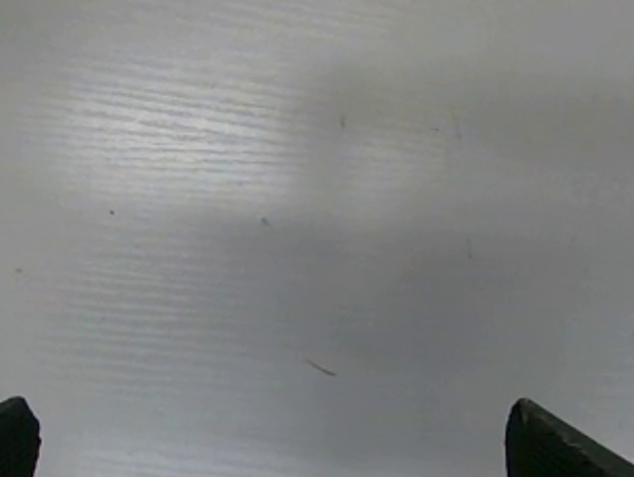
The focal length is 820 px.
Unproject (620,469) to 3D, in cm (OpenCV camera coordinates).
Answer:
(4.0, 3.0, 10.5)

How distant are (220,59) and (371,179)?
2.62 inches

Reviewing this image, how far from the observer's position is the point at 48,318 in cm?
29.6

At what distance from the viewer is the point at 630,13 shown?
0.284 m

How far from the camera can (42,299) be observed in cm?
29.5

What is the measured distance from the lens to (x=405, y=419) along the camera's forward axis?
0.299 metres

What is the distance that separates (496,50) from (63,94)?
15.0 centimetres

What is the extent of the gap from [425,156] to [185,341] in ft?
0.357

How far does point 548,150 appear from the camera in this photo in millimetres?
289

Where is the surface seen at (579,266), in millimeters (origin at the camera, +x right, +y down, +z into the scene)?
(94, 10, 293)

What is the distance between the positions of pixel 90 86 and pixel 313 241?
95 millimetres

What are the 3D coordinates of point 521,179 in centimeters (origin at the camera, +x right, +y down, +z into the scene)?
(7.1, -2.0, 29.0)

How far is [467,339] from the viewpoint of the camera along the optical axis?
296 millimetres

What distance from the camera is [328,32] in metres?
0.285

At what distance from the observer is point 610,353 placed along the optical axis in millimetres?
296

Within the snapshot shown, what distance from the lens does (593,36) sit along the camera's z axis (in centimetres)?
28.5

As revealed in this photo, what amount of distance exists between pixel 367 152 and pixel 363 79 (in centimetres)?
2.5

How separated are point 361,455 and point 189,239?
0.102 m
